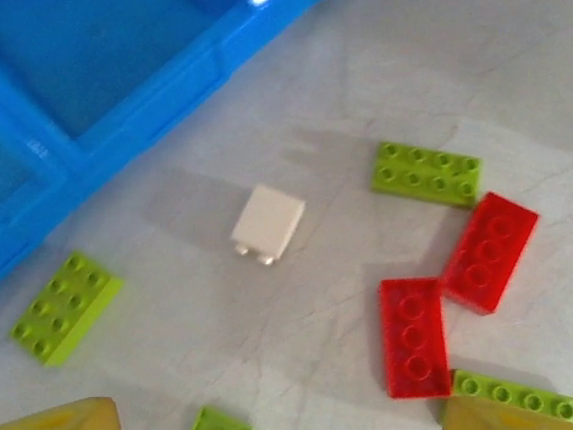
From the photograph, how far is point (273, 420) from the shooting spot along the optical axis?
0.875 feet

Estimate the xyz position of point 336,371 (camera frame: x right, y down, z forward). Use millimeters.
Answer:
(29, 91, 273)

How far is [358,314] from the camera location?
0.283m

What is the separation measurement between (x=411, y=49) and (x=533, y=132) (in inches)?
3.85

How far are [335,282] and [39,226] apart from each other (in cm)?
17.7

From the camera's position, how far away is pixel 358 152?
1.032 feet

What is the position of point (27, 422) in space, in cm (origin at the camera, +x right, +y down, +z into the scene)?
(-4.2, 3.4, 7.5)

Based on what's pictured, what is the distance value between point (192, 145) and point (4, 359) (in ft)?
0.586

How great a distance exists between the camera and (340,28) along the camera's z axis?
1.130 feet

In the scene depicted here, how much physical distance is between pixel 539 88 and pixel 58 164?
302mm

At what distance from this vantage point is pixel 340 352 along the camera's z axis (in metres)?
0.276

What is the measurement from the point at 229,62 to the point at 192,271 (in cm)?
13.1

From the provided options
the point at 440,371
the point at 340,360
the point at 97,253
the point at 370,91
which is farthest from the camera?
the point at 370,91

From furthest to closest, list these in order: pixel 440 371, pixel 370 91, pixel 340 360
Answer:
pixel 370 91
pixel 340 360
pixel 440 371

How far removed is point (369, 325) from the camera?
28.0 centimetres

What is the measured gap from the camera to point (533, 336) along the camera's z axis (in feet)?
0.898

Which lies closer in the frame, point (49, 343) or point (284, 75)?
point (49, 343)

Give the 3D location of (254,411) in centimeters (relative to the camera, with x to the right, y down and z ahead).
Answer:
(-1.8, 11.3, 26.9)

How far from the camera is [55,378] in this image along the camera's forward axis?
0.280 meters

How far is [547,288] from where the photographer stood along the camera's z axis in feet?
0.924
